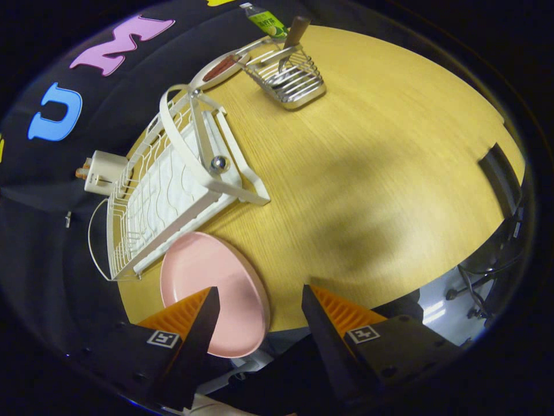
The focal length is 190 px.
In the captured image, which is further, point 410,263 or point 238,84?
point 238,84

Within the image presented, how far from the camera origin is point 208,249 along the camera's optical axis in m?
0.224

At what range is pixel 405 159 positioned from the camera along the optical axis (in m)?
0.143

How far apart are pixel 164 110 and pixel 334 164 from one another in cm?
17.0

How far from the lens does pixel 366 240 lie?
151mm

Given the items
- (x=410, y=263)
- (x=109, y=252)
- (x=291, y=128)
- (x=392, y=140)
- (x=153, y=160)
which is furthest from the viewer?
(x=153, y=160)

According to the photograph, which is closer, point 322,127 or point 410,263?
point 410,263

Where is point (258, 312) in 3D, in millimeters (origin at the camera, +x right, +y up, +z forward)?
(-18, -130, 177)

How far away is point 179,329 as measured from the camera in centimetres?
6.8

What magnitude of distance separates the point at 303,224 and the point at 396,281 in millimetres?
110

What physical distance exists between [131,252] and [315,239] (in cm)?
46.2

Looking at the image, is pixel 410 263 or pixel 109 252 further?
pixel 109 252

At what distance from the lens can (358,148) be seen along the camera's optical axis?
170mm

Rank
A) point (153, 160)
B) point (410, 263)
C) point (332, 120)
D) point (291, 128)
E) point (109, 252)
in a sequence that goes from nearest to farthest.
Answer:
point (410, 263), point (332, 120), point (291, 128), point (109, 252), point (153, 160)

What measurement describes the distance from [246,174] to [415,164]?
190 millimetres

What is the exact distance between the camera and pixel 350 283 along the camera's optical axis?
149 mm

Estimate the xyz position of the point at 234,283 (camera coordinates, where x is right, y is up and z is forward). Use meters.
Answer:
(-0.049, -0.102, 0.202)

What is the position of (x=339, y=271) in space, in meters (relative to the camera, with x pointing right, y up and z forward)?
(0.058, -0.066, 0.157)

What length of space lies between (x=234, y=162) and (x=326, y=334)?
0.793ft

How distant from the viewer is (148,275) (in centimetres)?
33.0

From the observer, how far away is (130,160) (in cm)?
30.1

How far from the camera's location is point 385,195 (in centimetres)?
14.9

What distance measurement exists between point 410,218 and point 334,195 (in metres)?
0.076
